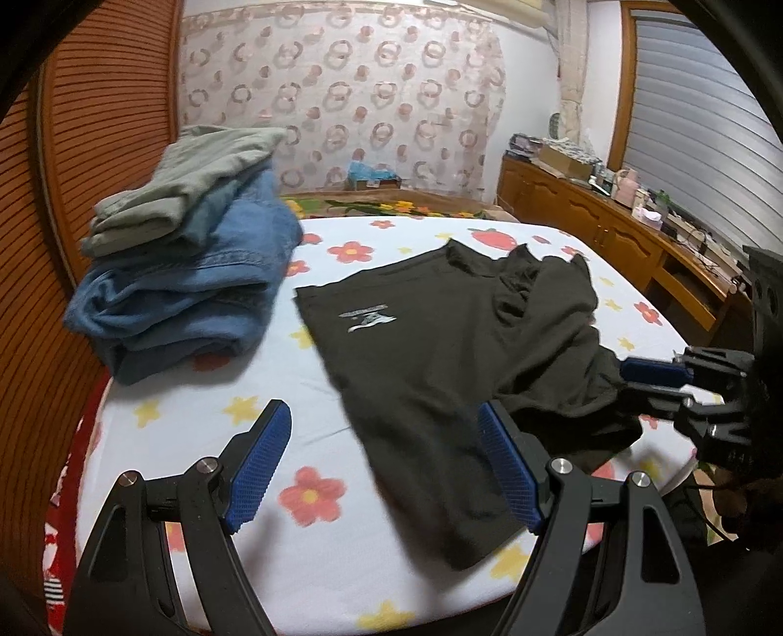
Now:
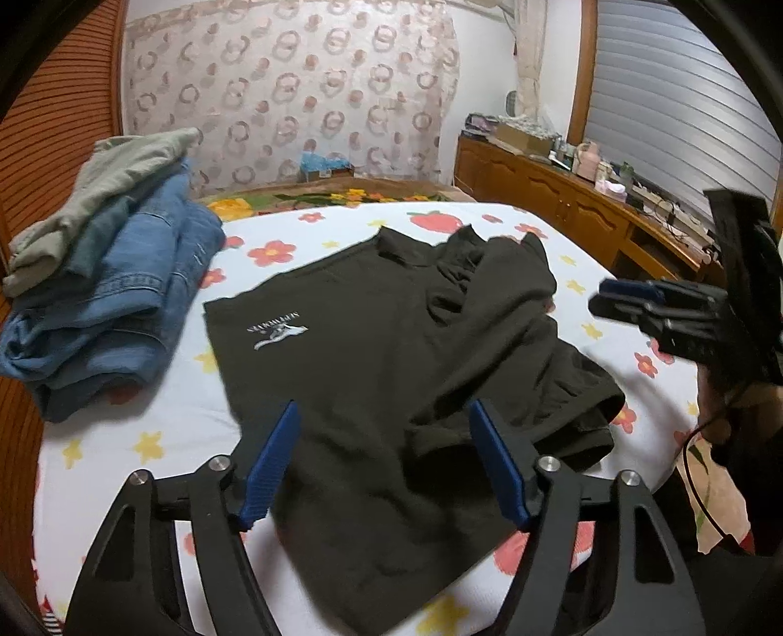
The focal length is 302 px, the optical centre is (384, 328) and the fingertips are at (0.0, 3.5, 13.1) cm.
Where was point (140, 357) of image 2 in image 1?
[244, 327]
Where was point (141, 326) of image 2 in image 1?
[243, 300]
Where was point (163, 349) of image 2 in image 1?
[261, 324]
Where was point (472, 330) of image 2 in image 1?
[533, 331]
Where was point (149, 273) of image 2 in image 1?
[260, 252]
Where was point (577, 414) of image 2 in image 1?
[616, 399]
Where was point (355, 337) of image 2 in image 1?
[437, 329]
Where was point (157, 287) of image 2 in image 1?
[267, 266]
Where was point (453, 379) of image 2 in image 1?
[522, 366]
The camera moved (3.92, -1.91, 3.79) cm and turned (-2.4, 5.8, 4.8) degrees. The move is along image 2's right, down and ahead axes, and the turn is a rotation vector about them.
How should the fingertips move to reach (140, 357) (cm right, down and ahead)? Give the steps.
Same point in image 1: (244, 327)
Lens distortion: too large to triangulate
Depth by eye ≈ 14.5 cm
Right of the camera ≈ -15.6 cm
Down from the camera ≈ 1.9 cm
Offset = (right, down, depth) - fingertips = (-15.6, 1.9, 14.5) - (0.0, 3.5, 13.1) = (-15.6, -1.6, 1.4) cm
Between the fingers? no
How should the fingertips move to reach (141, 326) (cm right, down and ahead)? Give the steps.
Same point in image 1: (243, 300)
Lens distortion: too large to triangulate
Depth by eye ≈ 15.3 cm
Right of the camera ≈ -16.2 cm
Down from the camera ≈ -0.1 cm
Offset = (right, down, depth) - fingertips = (-16.2, -0.1, 15.3) - (0.0, 3.5, 13.1) = (-16.2, -3.6, 2.2) cm
Between the fingers? no
